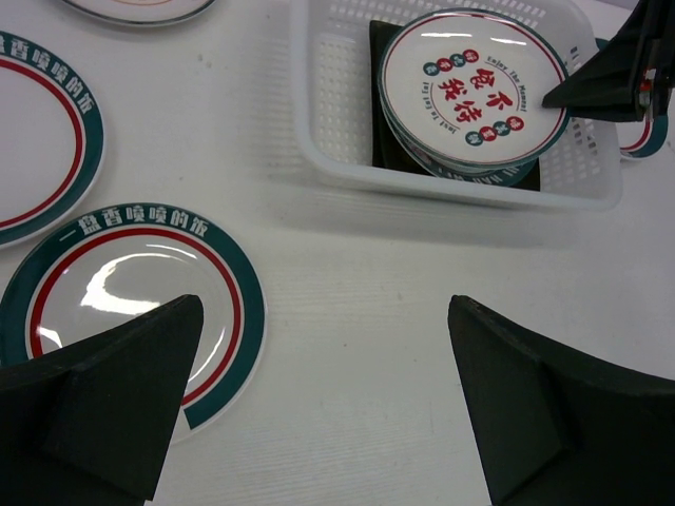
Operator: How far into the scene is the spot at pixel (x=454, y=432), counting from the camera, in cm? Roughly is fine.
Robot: 40 centimetres
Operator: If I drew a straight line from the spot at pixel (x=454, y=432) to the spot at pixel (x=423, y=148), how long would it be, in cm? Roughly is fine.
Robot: 28 centimetres
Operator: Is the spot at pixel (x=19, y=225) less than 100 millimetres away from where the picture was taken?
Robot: no
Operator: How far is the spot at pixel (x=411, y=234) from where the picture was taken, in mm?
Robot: 440 millimetres
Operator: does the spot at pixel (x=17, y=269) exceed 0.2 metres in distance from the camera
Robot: yes
